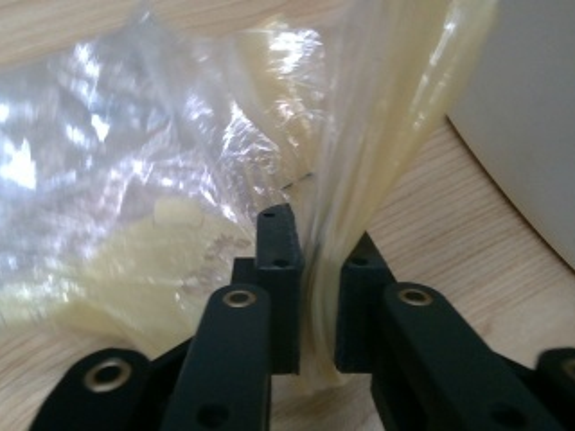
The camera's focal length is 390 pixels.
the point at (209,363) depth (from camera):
0.056 m.
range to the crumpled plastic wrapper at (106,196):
0.126 m.
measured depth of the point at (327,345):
0.085 m.
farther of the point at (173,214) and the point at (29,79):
The point at (29,79).
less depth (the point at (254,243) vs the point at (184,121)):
The point at (254,243).
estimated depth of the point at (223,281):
0.098 m.
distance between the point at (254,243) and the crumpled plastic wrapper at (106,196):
0.058 m.
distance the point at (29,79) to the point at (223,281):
0.124 m.
